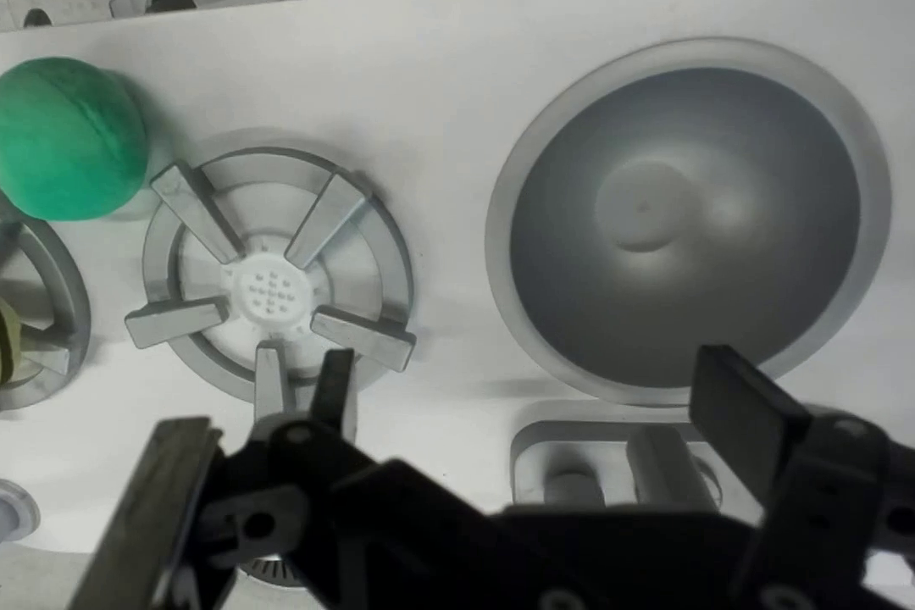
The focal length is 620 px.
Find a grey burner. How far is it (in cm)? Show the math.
Position in the image: (374, 334)
Edges: (146, 304), (405, 252)
Apparent size = √((405 − 146)² + (304 − 252)²) = 264 px
Actual size ≈ 13.8 cm
Depth = focal length × actual size / apparent size = 620 × 13.8 / 264 = 32.4 cm
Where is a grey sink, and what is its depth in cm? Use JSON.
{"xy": [499, 230], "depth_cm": 28.2}
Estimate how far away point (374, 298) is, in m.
0.31
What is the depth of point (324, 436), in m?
0.11
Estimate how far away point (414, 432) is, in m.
0.34
